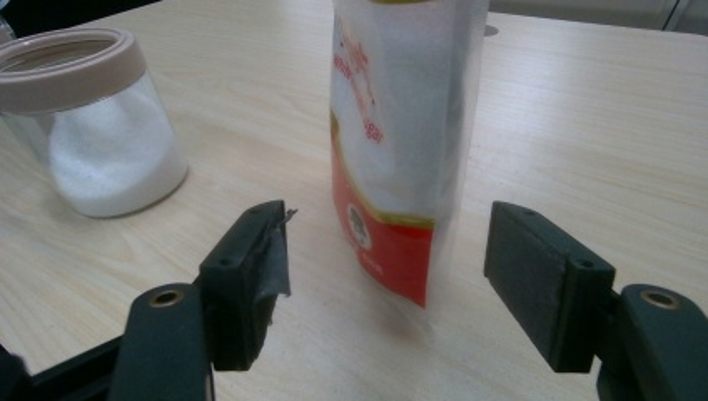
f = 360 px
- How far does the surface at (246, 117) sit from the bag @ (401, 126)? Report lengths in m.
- 0.245 meters
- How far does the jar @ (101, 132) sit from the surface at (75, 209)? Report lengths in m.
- 0.071 meters
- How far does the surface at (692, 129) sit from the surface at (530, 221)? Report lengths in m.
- 0.299 meters
